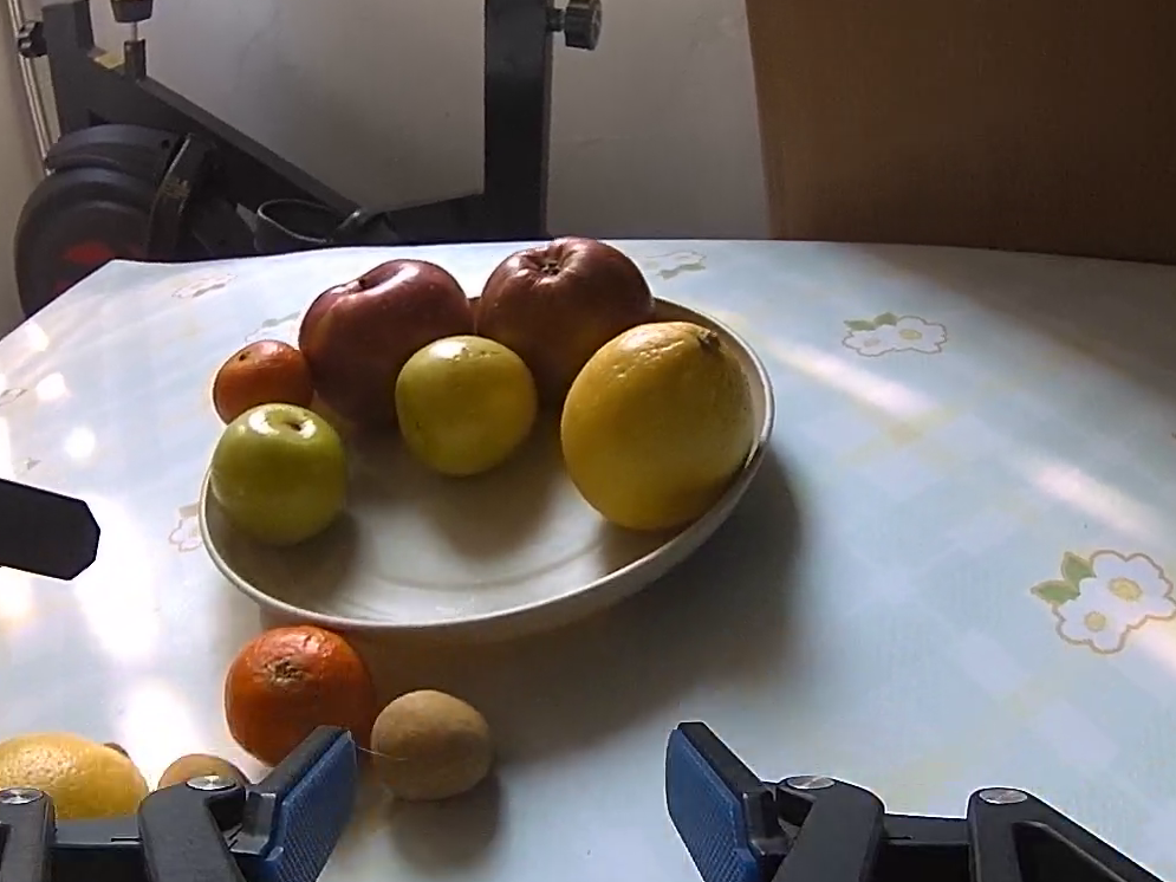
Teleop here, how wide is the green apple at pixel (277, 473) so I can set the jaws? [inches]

My estimate is 1.8in.

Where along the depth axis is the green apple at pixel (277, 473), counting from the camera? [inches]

The camera is 10.9in from the green apple at pixel (277, 473).

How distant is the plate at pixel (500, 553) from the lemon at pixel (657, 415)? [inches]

Around 2.8in.

